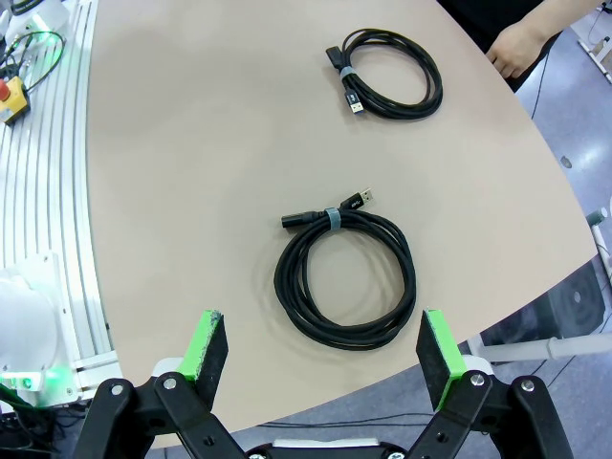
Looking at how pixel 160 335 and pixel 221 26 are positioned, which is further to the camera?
pixel 221 26

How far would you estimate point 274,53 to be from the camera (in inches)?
16.64

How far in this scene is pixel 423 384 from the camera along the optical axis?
1.12 metres

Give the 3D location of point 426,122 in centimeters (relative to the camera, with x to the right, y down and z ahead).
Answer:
(14.8, -14.2, 39.7)

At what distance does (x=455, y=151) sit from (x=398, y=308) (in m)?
0.21

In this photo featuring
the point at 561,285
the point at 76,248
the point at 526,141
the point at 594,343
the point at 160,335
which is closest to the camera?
the point at 160,335

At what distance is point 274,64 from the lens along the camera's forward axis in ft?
1.36

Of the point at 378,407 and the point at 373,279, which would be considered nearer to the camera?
the point at 373,279

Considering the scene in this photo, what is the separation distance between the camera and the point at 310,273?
0.33 metres

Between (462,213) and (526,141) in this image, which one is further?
(526,141)

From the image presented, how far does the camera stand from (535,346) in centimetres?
78.2

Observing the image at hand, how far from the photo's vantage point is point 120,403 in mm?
78

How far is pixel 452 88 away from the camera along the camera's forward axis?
1.381 feet

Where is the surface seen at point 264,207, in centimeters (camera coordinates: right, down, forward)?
(-4.4, -3.1, 35.0)

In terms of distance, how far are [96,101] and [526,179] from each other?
0.58 meters

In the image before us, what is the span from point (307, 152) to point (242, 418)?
0.919 ft

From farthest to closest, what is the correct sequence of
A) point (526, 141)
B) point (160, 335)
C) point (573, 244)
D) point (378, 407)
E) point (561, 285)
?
point (378, 407), point (561, 285), point (526, 141), point (573, 244), point (160, 335)

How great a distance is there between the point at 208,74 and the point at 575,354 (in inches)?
37.74

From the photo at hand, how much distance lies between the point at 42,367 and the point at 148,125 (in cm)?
38.5

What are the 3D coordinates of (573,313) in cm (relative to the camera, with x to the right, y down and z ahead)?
(79.6, 22.8, 80.4)

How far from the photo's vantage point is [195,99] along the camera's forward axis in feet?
1.28

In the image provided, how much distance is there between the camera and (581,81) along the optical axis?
175.3 cm

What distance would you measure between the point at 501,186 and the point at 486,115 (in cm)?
11.1
